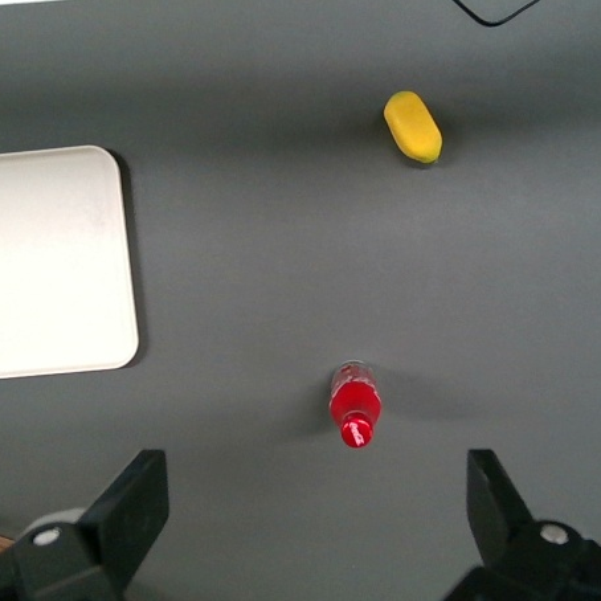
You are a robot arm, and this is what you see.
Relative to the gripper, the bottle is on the right.
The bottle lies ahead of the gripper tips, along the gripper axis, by 12.0 in.
